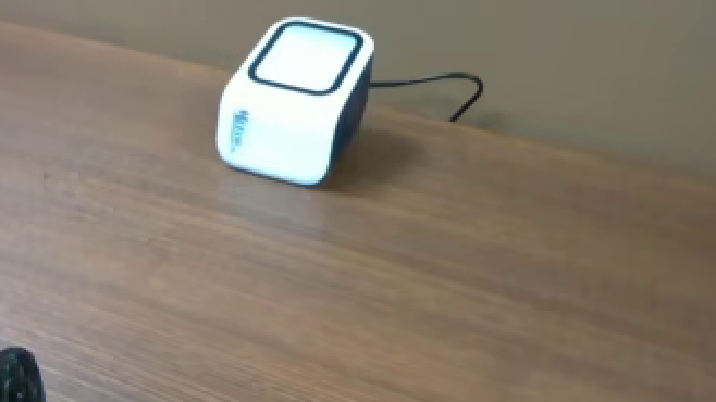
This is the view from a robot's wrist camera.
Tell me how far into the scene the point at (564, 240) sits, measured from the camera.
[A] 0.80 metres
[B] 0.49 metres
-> [B] 0.49 metres
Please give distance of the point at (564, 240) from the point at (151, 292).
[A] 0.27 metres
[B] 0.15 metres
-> [A] 0.27 metres
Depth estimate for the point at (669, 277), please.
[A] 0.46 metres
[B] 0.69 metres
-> [A] 0.46 metres
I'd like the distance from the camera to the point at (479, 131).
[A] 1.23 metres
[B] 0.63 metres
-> [B] 0.63 metres
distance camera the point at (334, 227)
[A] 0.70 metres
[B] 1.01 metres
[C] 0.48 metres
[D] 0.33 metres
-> [C] 0.48 metres
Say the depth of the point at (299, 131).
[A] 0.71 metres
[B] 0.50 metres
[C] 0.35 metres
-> [B] 0.50 metres
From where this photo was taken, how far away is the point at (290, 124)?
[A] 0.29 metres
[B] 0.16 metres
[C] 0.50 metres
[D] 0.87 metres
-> [C] 0.50 metres
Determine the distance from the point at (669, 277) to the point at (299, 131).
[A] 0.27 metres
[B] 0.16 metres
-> [A] 0.27 metres
